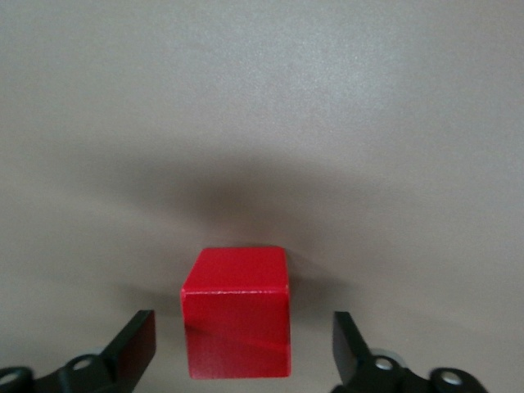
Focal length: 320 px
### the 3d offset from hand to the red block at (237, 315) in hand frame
Move 0.1 inches to the left, 0.5 inches up and 0.8 inches back.

